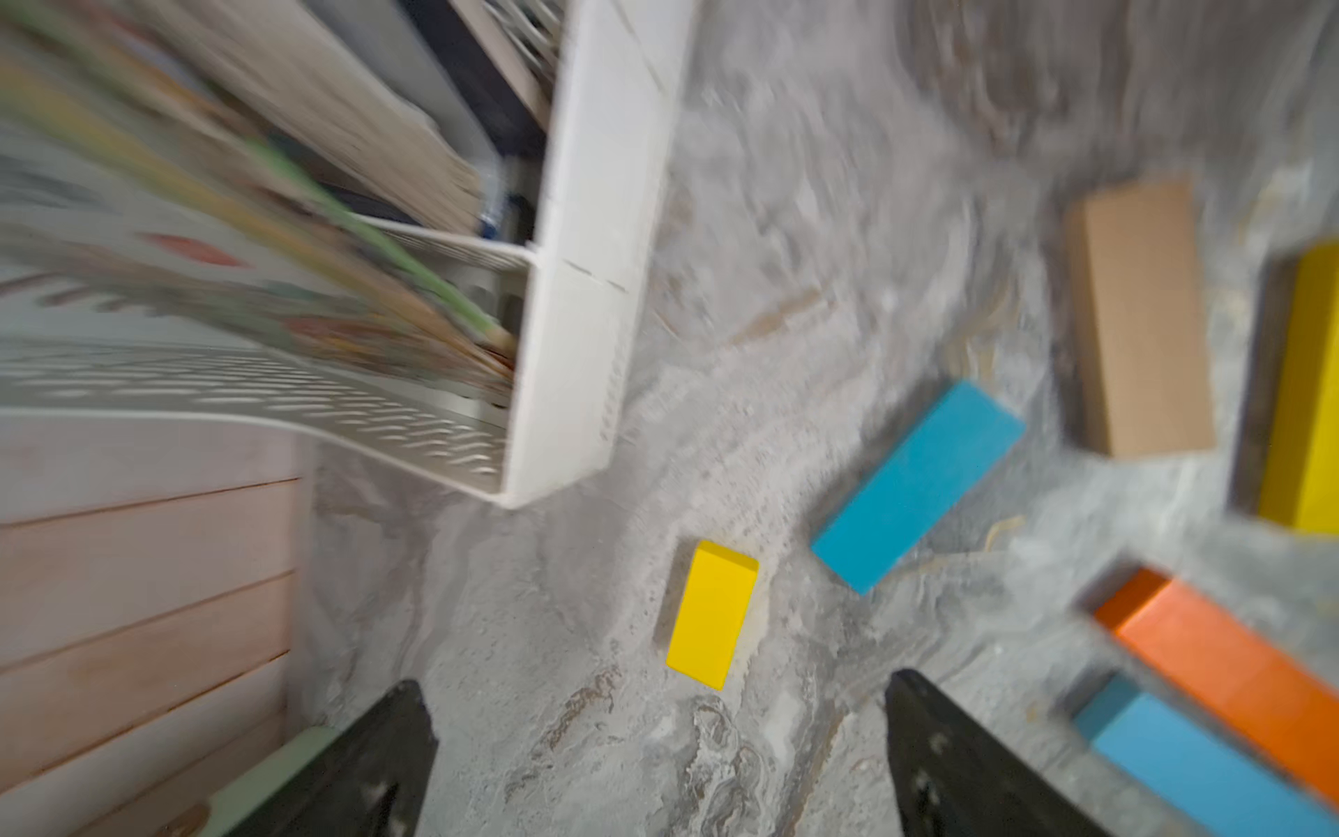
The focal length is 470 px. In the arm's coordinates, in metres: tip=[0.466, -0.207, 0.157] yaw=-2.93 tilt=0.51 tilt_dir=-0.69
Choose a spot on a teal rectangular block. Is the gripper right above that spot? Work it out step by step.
Teal rectangular block: pixel (964, 434)
Where the gripper would land: (754, 516)
Offset right in the picture ≈ 0.085 m
Offset up in the picture ≈ 0.041 m
Picture right, in the arm's axes = (cos(yaw), sin(yaw)) = (cos(-2.93), sin(-2.93)) = (-0.978, -0.210)
Picture up, in the arm's axes = (-sin(yaw), cos(yaw)) = (0.210, -0.978)
Move = offset right · picture right + offset up · picture up = 0.085 · (-0.978, -0.210) + 0.041 · (0.210, -0.978) = (-0.075, -0.058) m
Goal = tip + move = (0.466, -0.207) + (-0.075, -0.058) = (0.391, -0.265) m
Distance to move = √((-0.075)² + (-0.058)²) = 0.095 m
Lined up (within 0.02 m)? 0.095 ≥ 0.02, so no
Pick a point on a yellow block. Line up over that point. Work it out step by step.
Yellow block: pixel (722, 573)
Where the gripper would land: (754, 516)
Offset right in the picture ≈ -0.012 m
Offset up in the picture ≈ -0.022 m
Picture right, in the arm's axes = (cos(yaw), sin(yaw)) = (cos(-2.93), sin(-2.93)) = (-0.978, -0.210)
Picture up, in the arm's axes = (-sin(yaw), cos(yaw)) = (0.210, -0.978)
Move = offset right · picture right + offset up · picture up = -0.012 · (-0.978, -0.210) + (-0.022) · (0.210, -0.978) = (0.007, 0.024) m
Goal = tip + move = (0.466, -0.207) + (0.007, 0.024) = (0.473, -0.183) m
Distance to move = √(0.007² + 0.024²) = 0.025 m
Lined up before moving (within 0.02 m)? 0.025 ≥ 0.02, so no
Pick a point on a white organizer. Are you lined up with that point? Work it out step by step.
White organizer: pixel (551, 451)
Where the gripper would land: (754, 516)
Offset right in the picture ≈ -0.068 m
Offset up in the picture ≈ 0.036 m
Picture right, in the arm's axes = (cos(yaw), sin(yaw)) = (cos(-2.93), sin(-2.93)) = (-0.978, -0.210)
Picture up, in the arm's axes = (-sin(yaw), cos(yaw)) = (0.210, -0.978)
Move = offset right · picture right + offset up · picture up = -0.068 · (-0.978, -0.210) + 0.036 · (0.210, -0.978) = (0.074, -0.021) m
Goal = tip + move = (0.466, -0.207) + (0.074, -0.021) = (0.540, -0.228) m
Distance to move = √(0.074² + (-0.021)²) = 0.077 m
Lined up (within 0.02 m)? 0.077 ≥ 0.02, so no
